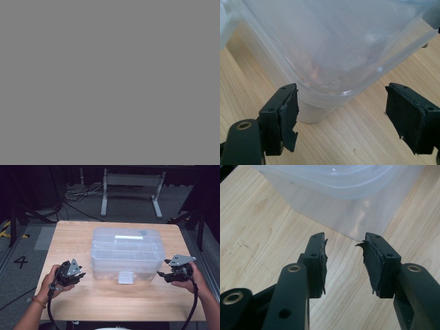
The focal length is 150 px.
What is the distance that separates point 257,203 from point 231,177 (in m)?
0.156

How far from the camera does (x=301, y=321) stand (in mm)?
47

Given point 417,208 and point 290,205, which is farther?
point 290,205

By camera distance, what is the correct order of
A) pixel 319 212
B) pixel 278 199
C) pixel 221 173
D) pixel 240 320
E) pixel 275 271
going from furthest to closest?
pixel 221 173, pixel 278 199, pixel 275 271, pixel 319 212, pixel 240 320

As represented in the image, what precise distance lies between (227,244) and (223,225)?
53 millimetres

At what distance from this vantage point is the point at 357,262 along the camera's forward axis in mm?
188

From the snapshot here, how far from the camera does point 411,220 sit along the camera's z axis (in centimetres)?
18.7

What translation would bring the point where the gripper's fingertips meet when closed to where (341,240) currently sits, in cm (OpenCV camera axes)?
(0.3, -1.2, 9.6)

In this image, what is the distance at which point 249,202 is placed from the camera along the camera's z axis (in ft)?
1.010

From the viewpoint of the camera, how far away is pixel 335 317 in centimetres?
17.0

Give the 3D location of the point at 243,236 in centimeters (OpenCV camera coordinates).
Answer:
(-15.5, -2.0, 27.2)

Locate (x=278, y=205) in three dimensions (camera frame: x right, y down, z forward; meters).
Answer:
(-0.094, -0.076, 0.276)

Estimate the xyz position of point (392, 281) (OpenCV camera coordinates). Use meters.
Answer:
(0.034, 0.018, 0.080)

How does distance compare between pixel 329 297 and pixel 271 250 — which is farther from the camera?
pixel 271 250

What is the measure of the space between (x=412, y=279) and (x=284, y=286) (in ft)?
0.183

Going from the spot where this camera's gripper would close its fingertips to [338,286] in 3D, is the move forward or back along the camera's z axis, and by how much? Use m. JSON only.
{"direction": "forward", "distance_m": 0.071}

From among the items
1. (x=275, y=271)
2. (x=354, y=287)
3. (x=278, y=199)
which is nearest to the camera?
(x=354, y=287)

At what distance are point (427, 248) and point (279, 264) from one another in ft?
0.645

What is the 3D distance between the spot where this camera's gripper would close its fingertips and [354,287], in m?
0.081

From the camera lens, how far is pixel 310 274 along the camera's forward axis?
82 millimetres

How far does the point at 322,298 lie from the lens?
183mm

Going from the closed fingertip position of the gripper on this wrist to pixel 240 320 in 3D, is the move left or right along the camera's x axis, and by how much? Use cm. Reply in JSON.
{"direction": "left", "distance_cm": 4.3}

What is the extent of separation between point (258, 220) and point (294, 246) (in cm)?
10.6

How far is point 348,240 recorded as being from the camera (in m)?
0.203

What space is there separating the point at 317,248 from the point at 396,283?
48 millimetres

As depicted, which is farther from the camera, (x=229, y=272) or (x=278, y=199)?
(x=278, y=199)

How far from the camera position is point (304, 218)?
0.244 m
